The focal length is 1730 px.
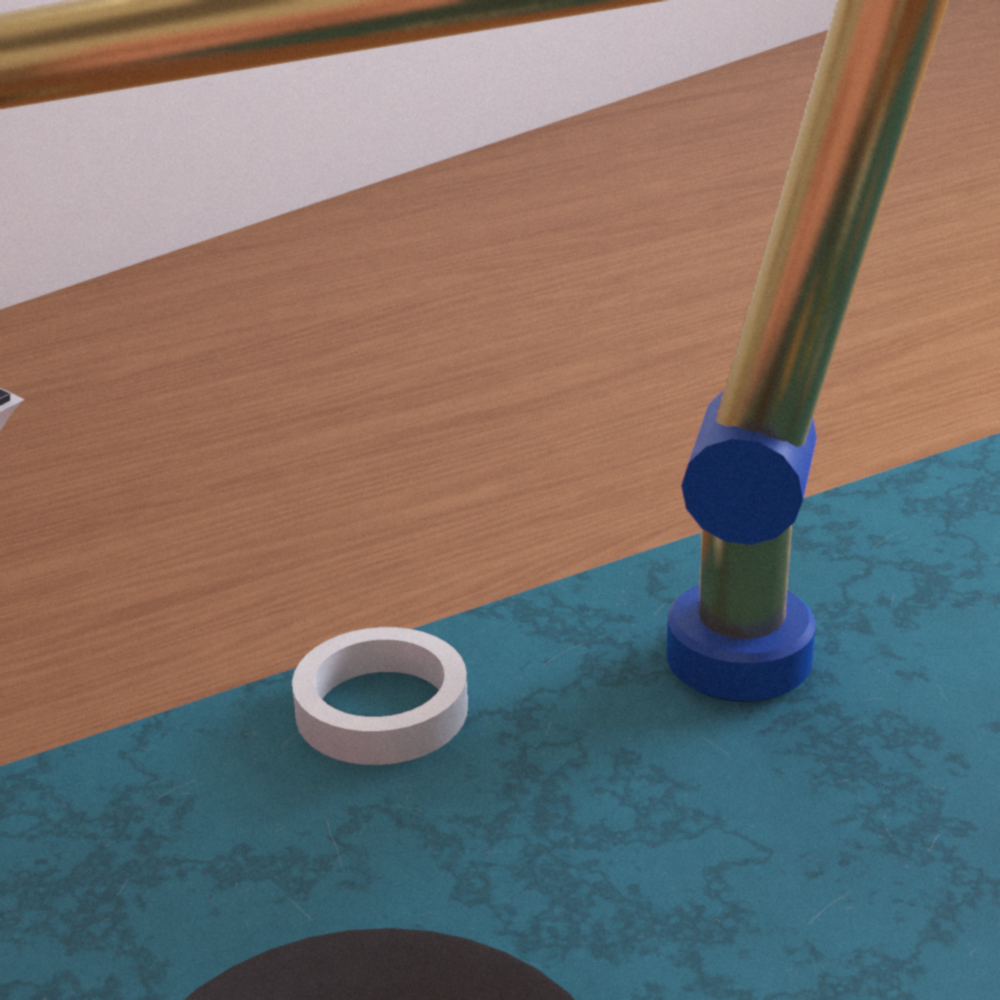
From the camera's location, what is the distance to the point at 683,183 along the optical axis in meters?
3.492

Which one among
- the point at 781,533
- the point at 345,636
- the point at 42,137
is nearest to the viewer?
the point at 781,533

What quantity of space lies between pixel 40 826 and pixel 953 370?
2083mm

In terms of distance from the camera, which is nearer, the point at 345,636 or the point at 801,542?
the point at 345,636

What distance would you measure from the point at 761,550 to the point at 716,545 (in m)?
0.026

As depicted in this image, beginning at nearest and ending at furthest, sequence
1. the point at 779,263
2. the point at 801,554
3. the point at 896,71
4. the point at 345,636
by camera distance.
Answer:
1. the point at 896,71
2. the point at 779,263
3. the point at 345,636
4. the point at 801,554

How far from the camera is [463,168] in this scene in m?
3.597

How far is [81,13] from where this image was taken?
93.4cm

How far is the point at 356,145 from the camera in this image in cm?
346.6

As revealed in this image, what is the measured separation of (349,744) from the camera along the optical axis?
3.191 feet

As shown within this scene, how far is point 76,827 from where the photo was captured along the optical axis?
3.075 feet

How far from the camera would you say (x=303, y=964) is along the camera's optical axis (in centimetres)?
82.2

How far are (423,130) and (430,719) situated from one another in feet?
9.030

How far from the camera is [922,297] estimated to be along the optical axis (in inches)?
117.62

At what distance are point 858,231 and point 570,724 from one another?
0.326 meters

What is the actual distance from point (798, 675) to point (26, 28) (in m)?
0.569

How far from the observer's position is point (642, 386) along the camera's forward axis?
2.720 metres

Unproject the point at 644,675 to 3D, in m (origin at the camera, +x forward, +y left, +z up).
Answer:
(1.044, -0.087, -0.106)

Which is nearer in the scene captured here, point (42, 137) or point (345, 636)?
point (345, 636)

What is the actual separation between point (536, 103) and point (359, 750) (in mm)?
2987

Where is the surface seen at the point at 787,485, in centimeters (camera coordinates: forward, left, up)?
(94.4, -15.6, 0.8)

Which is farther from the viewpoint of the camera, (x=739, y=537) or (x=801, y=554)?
(x=801, y=554)

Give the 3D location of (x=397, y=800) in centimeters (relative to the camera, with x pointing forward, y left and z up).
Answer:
(95.1, 5.6, -16.5)
